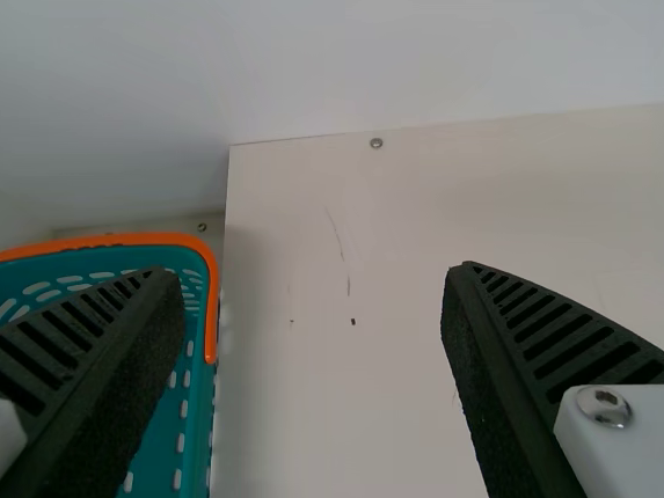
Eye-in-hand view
(1) Is it the case that pixel (574, 34) lies farther from the camera than pixel (189, 112)? Reply YES or NO.
Solution: NO
(2) delta depth pixel (225, 365) vs pixel (568, 448) in cm?
Solution: Something like 36.1 centimeters.
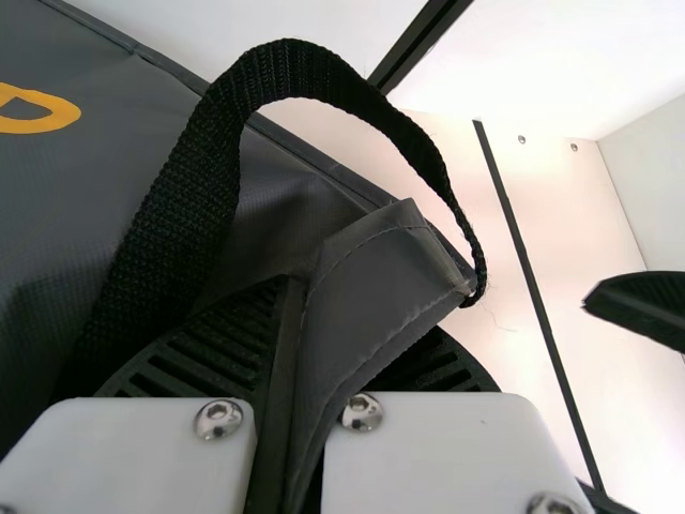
(3) Is it the case that pixel (635, 212) lies farther from the camera than pixel (621, 71)? Reply YES or NO.
Solution: YES
(4) delta depth pixel (542, 189) vs pixel (561, 431) in cm?
Solution: Something like 13.5 centimeters.
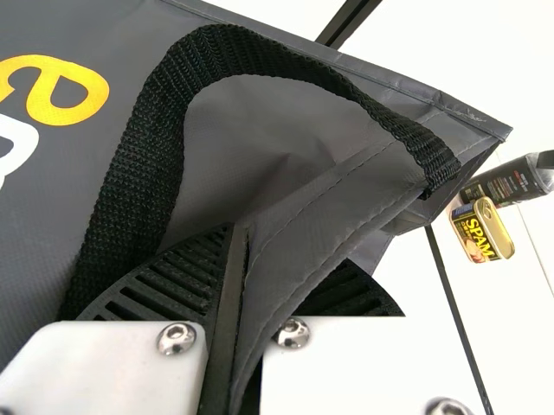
(5) Is it the case that pixel (457, 76) lies farther from the camera than pixel (501, 156)? Reply YES or NO.
Solution: NO
